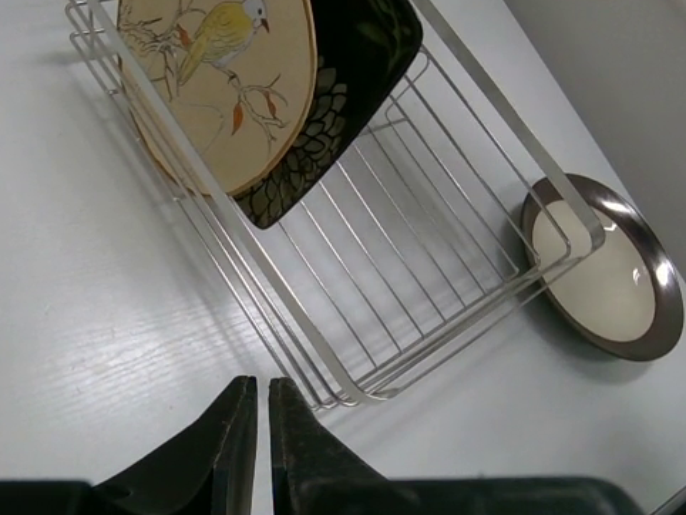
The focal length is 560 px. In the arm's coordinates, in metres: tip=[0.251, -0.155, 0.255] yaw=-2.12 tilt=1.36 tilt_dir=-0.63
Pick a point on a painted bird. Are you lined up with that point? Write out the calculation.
Painted bird: pixel (227, 32)
Spot straight below the gripper: (140, 509)
Offset right in the picture ≈ 0.009 m
Offset up in the picture ≈ 0.288 m
Picture right, in the arm's axes = (cos(yaw), sin(yaw)) = (cos(-2.12), sin(-2.12)) = (-0.522, -0.853)
Picture up, in the arm's axes = (-sin(yaw), cos(yaw)) = (0.853, -0.522)
Move = offset right × picture right + offset up × picture up = 0.009 × (-0.522, -0.853) + 0.288 × (0.853, -0.522) = (0.241, -0.158) m
Target = tip + move = (0.251, -0.155) + (0.241, -0.158) = (0.492, -0.313) m
Distance to move = √(0.241² + (-0.158)²) = 0.288 m
Lined up (within 0.02 m)? 0.288 ≥ 0.02, so no
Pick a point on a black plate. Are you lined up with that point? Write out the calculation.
Black plate: pixel (366, 22)
Spot straight below the gripper: (140, 509)
Offset right in the picture ≈ 0.082 m
Offset up in the picture ≈ 0.259 m
Picture right, in the arm's axes = (cos(yaw), sin(yaw)) = (cos(-2.12), sin(-2.12)) = (-0.522, -0.853)
Picture up, in the arm's axes = (-sin(yaw), cos(yaw)) = (0.853, -0.522)
Move = offset right × picture right + offset up × picture up = 0.082 × (-0.522, -0.853) + 0.259 × (0.853, -0.522) = (0.178, -0.205) m
Target = tip + move = (0.251, -0.155) + (0.178, -0.205) = (0.429, -0.360) m
Distance to move = √(0.178² + (-0.205)²) = 0.271 m
Lined up (within 0.02 m)? 0.271 ≥ 0.02, so no
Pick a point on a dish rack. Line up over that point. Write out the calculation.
Dish rack: pixel (394, 266)
Spot straight below the gripper: (140, 509)
Offset right in the picture ≈ 0.207 m
Offset up in the picture ≈ 0.223 m
Picture right, in the arm's axes = (cos(yaw), sin(yaw)) = (cos(-2.12), sin(-2.12)) = (-0.522, -0.853)
Picture up, in the arm's axes = (-sin(yaw), cos(yaw)) = (0.853, -0.522)
Move = offset right × picture right + offset up × picture up = 0.207 × (-0.522, -0.853) + 0.223 × (0.853, -0.522) = (0.082, -0.293) m
Target = tip + move = (0.251, -0.155) + (0.082, -0.293) = (0.333, -0.448) m
Distance to move = √(0.082² + (-0.293)²) = 0.304 m
Already lined up (within 0.02 m)? 0.304 ≥ 0.02, so no
